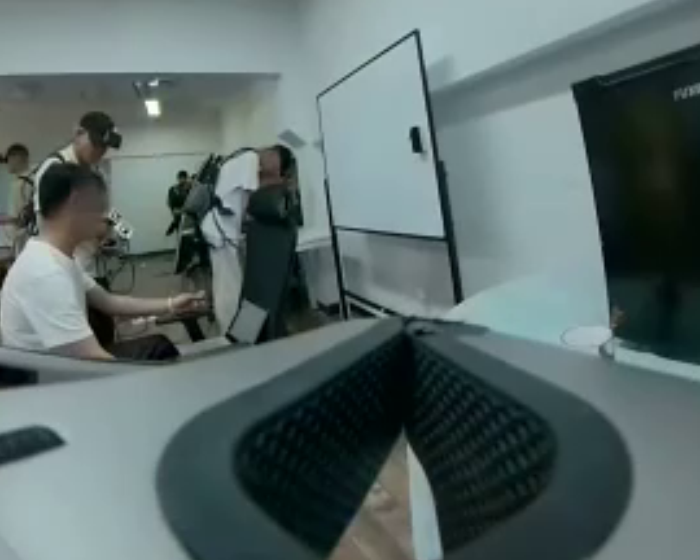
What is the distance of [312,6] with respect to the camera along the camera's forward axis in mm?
2495

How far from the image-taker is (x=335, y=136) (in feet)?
7.30

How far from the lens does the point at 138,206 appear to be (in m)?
5.15

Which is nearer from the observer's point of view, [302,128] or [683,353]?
[683,353]

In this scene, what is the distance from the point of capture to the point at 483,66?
124.6 centimetres

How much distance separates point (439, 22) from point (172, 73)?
7.357ft

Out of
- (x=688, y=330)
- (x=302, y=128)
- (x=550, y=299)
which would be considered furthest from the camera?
(x=302, y=128)

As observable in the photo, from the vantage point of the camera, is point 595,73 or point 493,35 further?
point 493,35

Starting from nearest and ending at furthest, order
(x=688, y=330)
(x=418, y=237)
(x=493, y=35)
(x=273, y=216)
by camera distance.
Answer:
(x=688, y=330), (x=493, y=35), (x=273, y=216), (x=418, y=237)

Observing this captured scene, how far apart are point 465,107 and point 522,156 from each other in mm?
395

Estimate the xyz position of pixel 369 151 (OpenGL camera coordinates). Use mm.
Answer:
(90, 631, -1893)

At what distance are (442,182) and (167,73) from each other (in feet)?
8.00

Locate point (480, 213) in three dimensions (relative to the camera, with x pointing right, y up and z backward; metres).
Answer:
(0.596, 0.280, -1.727)

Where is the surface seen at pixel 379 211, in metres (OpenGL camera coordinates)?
(0.146, 0.335, -1.950)

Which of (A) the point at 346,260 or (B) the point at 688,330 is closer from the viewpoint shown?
(B) the point at 688,330

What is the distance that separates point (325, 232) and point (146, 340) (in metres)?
1.67

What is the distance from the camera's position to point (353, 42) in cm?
207.1

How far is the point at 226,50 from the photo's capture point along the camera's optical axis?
2726mm

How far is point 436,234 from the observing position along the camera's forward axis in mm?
1568

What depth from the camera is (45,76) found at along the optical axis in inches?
93.12

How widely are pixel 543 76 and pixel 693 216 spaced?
3.363 ft

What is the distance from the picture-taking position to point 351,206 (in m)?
2.23

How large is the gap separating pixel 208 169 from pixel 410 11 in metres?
1.61
